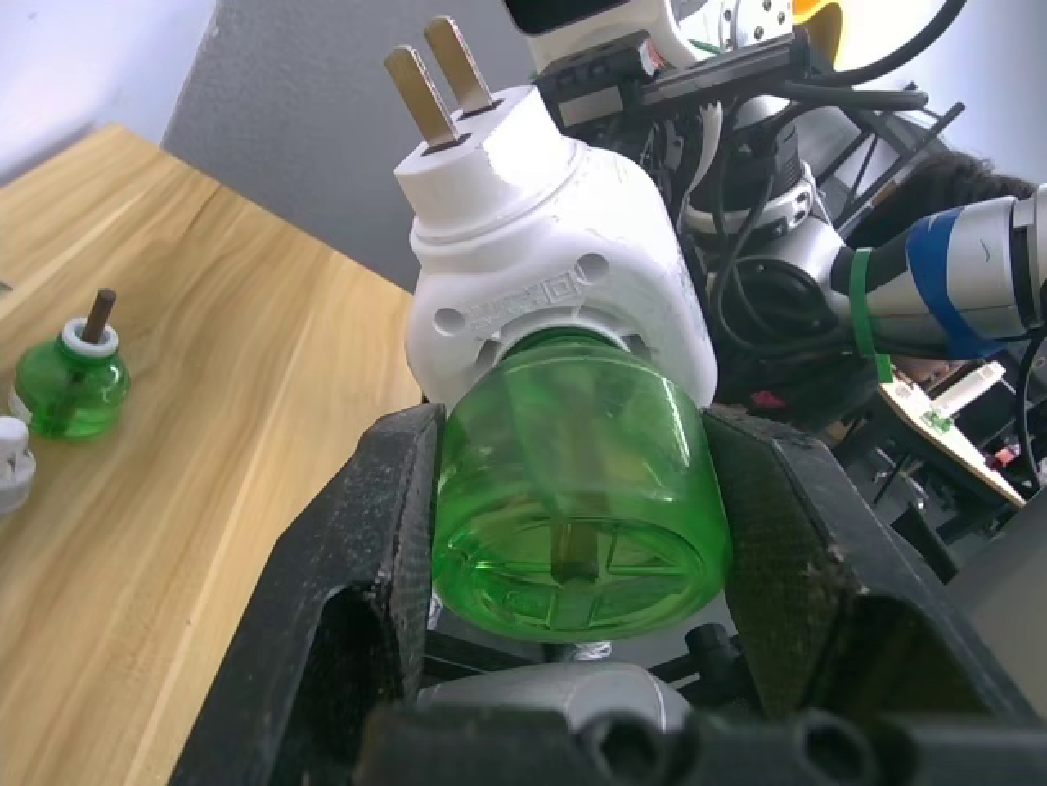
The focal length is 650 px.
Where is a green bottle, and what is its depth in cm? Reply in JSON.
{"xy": [575, 493], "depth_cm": 8.0}
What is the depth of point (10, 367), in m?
0.242
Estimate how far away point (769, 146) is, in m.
0.284
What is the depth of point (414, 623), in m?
0.072
